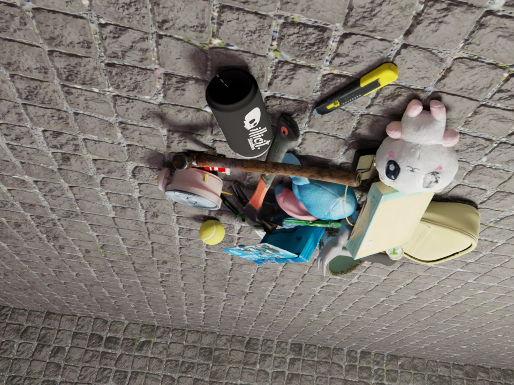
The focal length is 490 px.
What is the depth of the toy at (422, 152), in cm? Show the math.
Edge pixels: (417, 99), (417, 193)
Physical size across the view ≈ 15.7 cm
Size in the image = 193 - 99 = 94 px
Distance = focal length * physical size / size in the image = 490 * 15.7 / 94 = 81.8 cm
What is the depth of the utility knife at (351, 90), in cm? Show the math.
Edge pixels: (313, 110), (398, 68)
Physical size across the view ≈ 14.7 cm
Size in the image = sqrt((398 - 313)^2 + (110 - 68)^2) = 95 px
Distance = focal length * physical size / size in the image = 490 * 14.7 / 95 = 75.8 cm
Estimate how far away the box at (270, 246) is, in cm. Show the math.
Edge pixels: (223, 249), (318, 244)
Physical size across the view ≈ 21.9 cm
Size in the image = sqrt((318 - 223)^2 + (249 - 244)^2) = 95 px
Distance = focal length * physical size / size in the image = 490 * 21.9 / 95 = 113.0 cm
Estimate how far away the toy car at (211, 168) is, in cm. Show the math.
Edge pixels: (188, 151), (230, 173)
Physical size across the view ≈ 9.6 cm
Size in the image = sqrt((230 - 188)^2 + (173 - 151)^2) = 47 px
Distance = focal length * physical size / size in the image = 490 * 9.6 / 47 = 100.1 cm
